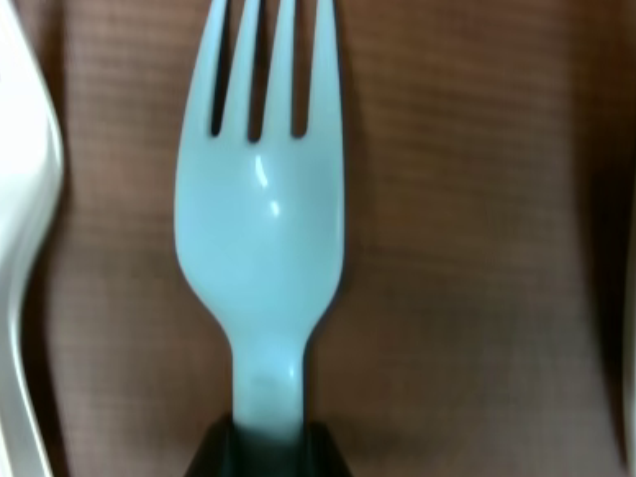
**What's the depth of pixel column 394, row 136 in this frame?
1. 1.8in
2. 3.4in
3. 6.4in
4. 12.2in**
2

**Let me know the depth of pixel column 387, row 282.
1. 3.6in
2. 1.8in
3. 7.3in**
1

**Range to pixel column 361, row 113?
1. 10.7in
2. 3.3in
3. 1.9in
4. 6.0in**
2

**In this picture, how far from the camera is pixel column 35, row 384?
1. 5.2in
2. 3.5in**
2

**What's the camera depth reading for pixel column 551, row 9?
1. 5.6in
2. 1.2in
3. 3.3in
4. 2.0in**
3

**How far is pixel column 497, row 446 beyond pixel column 213, row 30 as seen from the camera?
1. 0.6in
2. 1.0in**
2

**what is distance between pixel column 497, row 446 and pixel column 551, row 9
1. 1.4in
2. 0.7in
3. 0.3in
4. 3.0in**
4

**In the actual world, pixel column 361, row 113 is how far from pixel column 35, row 384?
1. 5.6in
2. 2.8in**
2

